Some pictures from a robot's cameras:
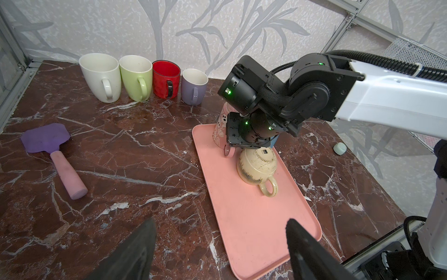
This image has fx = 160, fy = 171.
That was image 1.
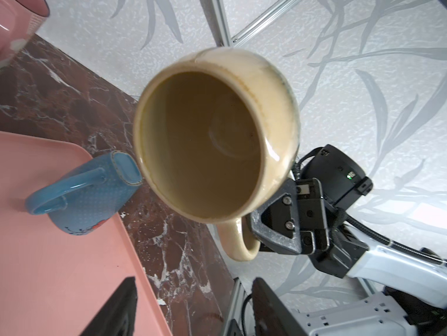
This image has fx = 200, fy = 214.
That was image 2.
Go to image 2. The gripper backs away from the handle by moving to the right.
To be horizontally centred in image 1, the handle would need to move right.
